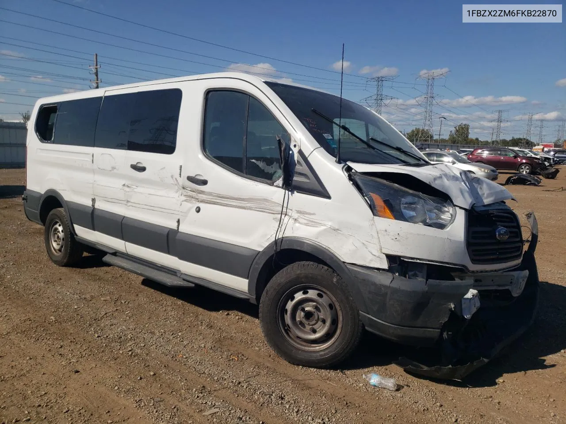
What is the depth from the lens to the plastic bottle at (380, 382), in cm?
340.6
